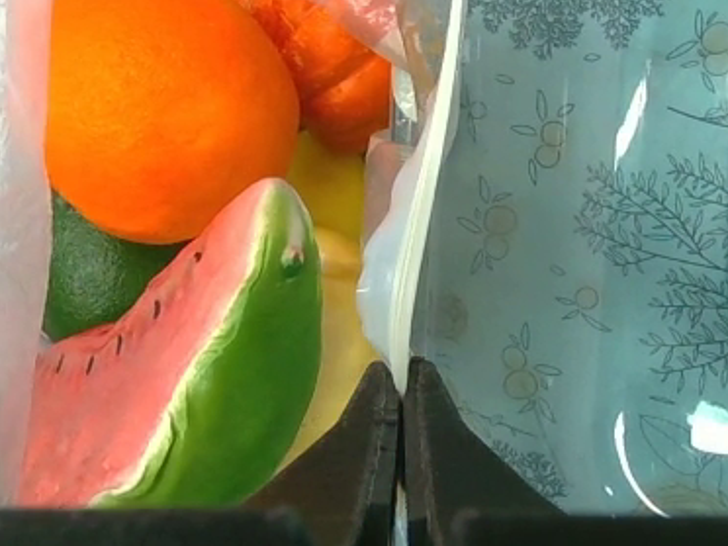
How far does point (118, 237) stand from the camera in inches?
8.76

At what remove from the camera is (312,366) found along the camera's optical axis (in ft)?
0.57

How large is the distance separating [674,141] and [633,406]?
0.294ft

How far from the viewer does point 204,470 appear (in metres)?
0.16

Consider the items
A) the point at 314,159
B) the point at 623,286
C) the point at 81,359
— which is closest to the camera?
the point at 81,359

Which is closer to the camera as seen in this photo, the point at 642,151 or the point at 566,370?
the point at 642,151

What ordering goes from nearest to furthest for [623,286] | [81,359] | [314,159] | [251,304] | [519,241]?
[251,304] < [81,359] < [314,159] < [623,286] < [519,241]

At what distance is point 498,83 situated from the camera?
0.910 ft

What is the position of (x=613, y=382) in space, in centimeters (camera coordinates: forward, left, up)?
(26.1, -8.6, -3.8)

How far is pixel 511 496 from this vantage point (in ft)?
0.27

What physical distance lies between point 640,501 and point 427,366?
15.7cm

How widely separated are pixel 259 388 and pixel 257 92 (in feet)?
0.26

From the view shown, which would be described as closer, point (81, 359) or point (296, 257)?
point (296, 257)

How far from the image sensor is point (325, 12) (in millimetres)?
214

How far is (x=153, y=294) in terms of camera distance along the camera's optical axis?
20.0cm

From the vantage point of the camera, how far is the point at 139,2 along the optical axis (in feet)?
0.63

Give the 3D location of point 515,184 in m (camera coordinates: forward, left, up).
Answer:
(0.277, -0.055, 0.032)

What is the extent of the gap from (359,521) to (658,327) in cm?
20.2

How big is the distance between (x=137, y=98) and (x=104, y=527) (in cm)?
16.8

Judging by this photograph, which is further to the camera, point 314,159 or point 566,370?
point 566,370

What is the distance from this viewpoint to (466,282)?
0.954 ft

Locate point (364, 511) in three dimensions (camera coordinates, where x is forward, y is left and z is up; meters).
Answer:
(0.078, 0.000, -0.024)

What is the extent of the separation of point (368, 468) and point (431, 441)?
13 millimetres
